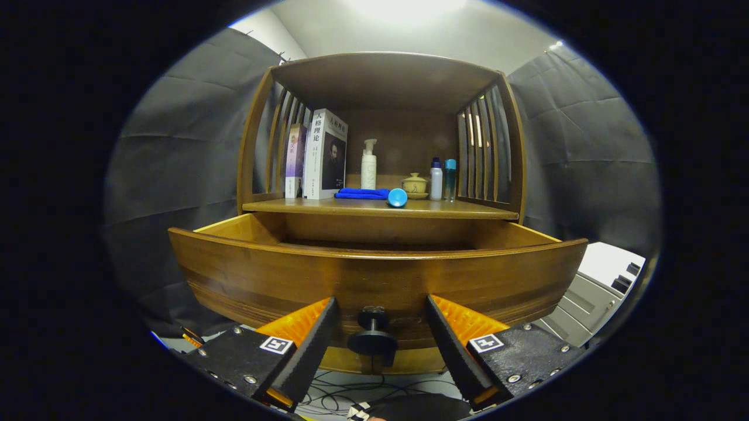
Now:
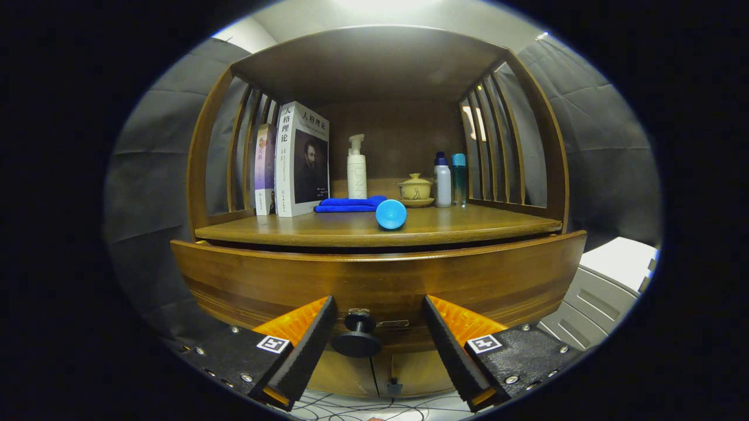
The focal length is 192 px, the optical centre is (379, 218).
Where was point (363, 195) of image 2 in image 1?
[372, 187]
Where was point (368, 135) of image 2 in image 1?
[380, 139]
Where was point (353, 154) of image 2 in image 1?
[366, 154]
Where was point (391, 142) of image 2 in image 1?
[396, 149]
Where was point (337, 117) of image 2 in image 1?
[354, 121]
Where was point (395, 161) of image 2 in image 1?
[395, 160]
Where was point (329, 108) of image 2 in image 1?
[350, 118]
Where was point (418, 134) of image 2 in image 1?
[417, 143]
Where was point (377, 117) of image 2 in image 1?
[387, 129]
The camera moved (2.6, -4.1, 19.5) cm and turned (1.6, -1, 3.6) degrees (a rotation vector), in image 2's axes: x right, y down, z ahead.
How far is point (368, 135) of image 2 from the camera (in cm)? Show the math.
In image 1: (380, 139)
Lens distortion: too large to triangulate
Depth ~ 51.5 cm
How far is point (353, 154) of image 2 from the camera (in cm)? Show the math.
In image 1: (366, 154)
Lens distortion: too large to triangulate
Depth ~ 42.8 cm
